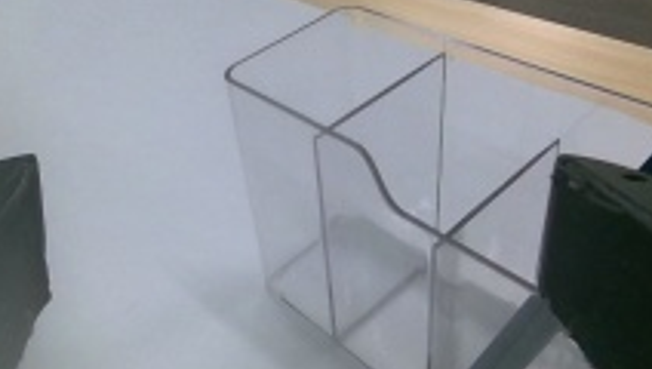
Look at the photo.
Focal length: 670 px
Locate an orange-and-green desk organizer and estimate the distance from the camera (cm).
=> orange-and-green desk organizer not found
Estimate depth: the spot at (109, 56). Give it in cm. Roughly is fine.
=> 43 cm
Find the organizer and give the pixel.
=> (416, 229)
